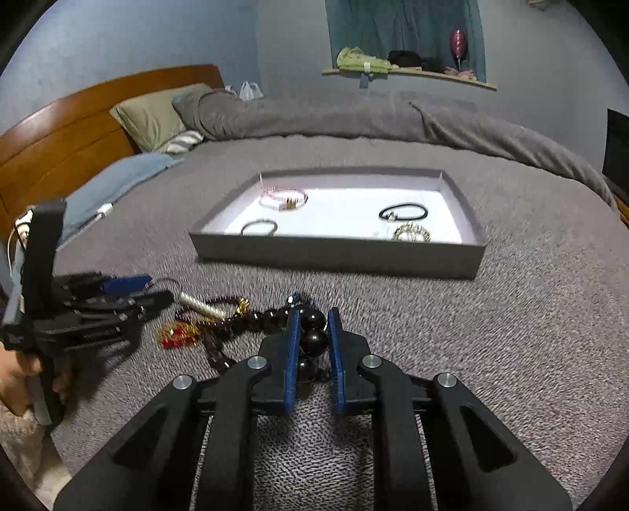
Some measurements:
ok so pixel column 171, row 247 and pixel column 451, row 336, which one is further away from the camera in this shot
Pixel column 171, row 247, I'd say.

Pixel column 164, row 220 and pixel column 307, row 70: which is further from the camera?
That's pixel column 307, row 70.

nearer the camera? pixel column 468, row 125 or pixel column 469, row 353
That would be pixel column 469, row 353.

